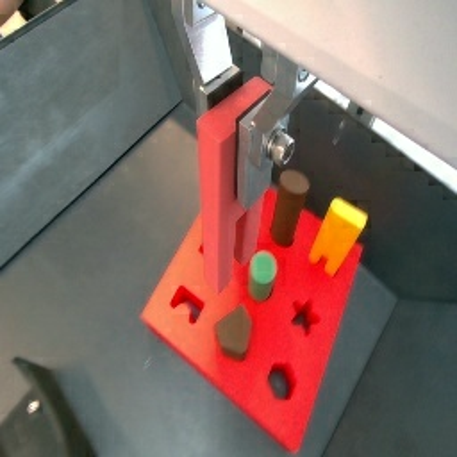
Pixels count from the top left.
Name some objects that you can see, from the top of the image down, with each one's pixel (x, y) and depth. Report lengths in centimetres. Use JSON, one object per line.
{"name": "brown cylinder", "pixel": [293, 188], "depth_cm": 32.5}
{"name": "yellow block", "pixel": [343, 224], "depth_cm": 31.8}
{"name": "green cylinder", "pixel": [263, 266], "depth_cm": 34.4}
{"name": "red shape sorting board", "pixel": [295, 331], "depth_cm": 36.3}
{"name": "brown pentagonal block", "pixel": [232, 332], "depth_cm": 31.5}
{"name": "black plastic bracket", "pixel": [43, 423], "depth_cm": 36.7}

